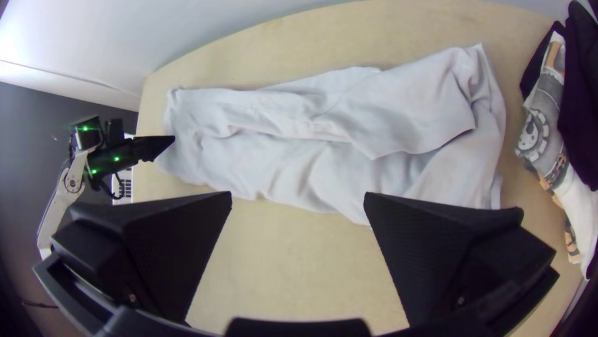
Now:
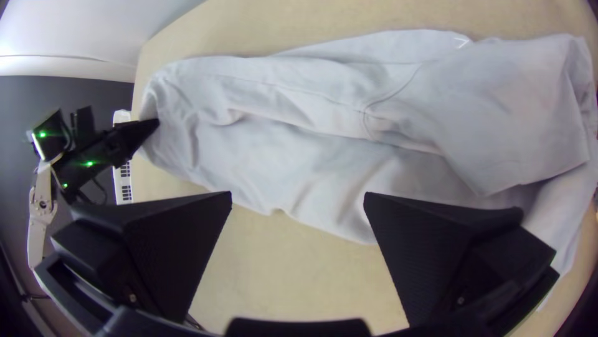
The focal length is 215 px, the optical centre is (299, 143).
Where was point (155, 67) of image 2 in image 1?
[160, 94]
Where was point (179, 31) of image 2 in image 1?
[183, 66]
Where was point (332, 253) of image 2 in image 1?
[301, 227]
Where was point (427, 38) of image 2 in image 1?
[352, 73]
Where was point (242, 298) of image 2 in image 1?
[233, 286]
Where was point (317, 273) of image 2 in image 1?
[291, 247]
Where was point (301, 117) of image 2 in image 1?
[276, 129]
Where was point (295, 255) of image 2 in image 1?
[275, 233]
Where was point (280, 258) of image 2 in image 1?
[263, 239]
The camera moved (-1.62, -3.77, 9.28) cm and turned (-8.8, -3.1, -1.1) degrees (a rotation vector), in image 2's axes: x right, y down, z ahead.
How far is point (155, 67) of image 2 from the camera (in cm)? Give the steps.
Match in image 1: (160, 94)
Lens distortion: too large to triangulate
Depth: about 40.1 cm
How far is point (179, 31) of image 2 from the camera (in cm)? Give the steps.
Match in image 1: (183, 66)
Lens distortion: too large to triangulate
Depth: about 34.1 cm
